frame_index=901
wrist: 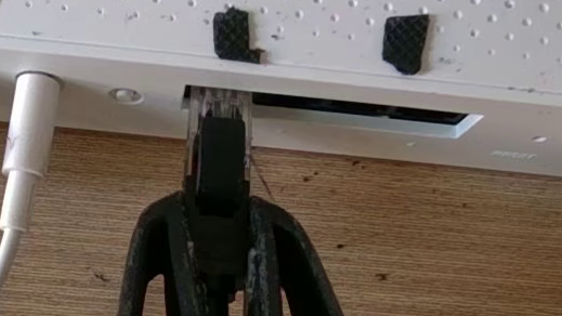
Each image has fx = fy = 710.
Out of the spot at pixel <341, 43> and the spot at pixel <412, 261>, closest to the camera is the spot at pixel <341, 43>.
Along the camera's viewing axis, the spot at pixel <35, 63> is 12.1cm out.
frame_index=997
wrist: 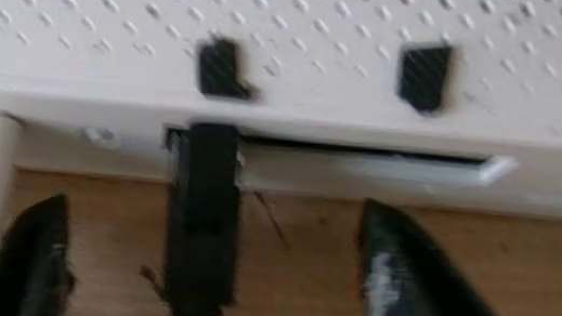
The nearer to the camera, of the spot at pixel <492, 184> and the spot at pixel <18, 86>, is the spot at pixel <18, 86>.
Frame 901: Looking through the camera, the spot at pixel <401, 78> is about 12.9cm away.
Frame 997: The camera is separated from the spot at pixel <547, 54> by 11.4cm.
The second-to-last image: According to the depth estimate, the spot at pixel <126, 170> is 14.8cm from the camera.
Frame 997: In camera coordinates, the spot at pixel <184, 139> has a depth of 10.7cm.
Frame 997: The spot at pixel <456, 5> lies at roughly 11.4cm from the camera.
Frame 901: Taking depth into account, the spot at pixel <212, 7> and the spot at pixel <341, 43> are 2.3cm apart.
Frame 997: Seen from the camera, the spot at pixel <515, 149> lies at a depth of 11.3cm.
